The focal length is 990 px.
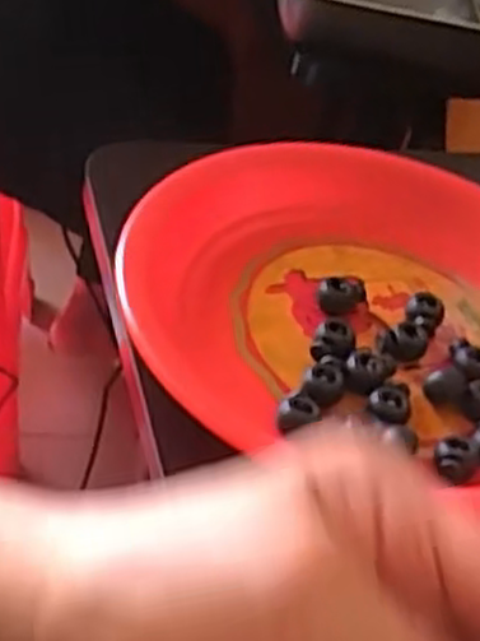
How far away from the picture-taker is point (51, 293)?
1517mm

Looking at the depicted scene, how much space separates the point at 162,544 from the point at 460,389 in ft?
0.719

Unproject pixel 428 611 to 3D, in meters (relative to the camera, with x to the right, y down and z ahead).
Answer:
(0.041, 0.063, 0.218)

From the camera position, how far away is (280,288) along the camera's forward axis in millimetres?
461

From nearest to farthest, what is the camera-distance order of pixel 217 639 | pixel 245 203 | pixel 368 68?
pixel 217 639 → pixel 245 203 → pixel 368 68

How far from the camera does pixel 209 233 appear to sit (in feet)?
1.529

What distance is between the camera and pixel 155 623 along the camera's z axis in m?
0.212

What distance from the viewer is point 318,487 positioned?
22.4 cm

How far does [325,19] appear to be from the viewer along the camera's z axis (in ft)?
2.080

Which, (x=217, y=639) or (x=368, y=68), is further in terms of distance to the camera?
(x=368, y=68)

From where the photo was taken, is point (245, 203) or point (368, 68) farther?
point (368, 68)

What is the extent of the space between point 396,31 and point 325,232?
0.672ft

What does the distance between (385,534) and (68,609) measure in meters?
0.071

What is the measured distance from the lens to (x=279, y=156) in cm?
50.5

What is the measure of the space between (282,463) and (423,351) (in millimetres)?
213

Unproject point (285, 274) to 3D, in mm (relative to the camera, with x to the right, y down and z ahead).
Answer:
(22, -22, 468)

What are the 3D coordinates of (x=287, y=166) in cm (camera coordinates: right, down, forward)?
(2.4, -7.8, 50.3)

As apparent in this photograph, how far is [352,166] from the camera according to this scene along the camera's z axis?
0.513 metres

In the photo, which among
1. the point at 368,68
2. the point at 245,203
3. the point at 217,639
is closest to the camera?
the point at 217,639

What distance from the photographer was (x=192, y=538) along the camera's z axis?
0.732 feet

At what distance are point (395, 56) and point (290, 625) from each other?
1.708 feet

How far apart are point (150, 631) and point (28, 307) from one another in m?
1.304
